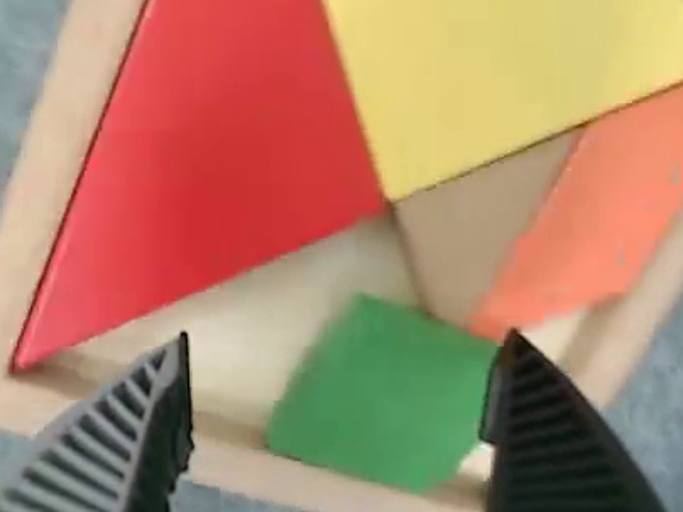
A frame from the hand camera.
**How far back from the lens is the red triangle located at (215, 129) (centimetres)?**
approximately 12.5 cm

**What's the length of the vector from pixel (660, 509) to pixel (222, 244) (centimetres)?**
approximately 7.6 cm

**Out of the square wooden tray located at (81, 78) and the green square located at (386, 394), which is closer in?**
the square wooden tray

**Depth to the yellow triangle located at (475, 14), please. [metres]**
approximately 0.131 m

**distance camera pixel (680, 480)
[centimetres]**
approximately 18.5 cm

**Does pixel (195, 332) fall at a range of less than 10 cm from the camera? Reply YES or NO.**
NO

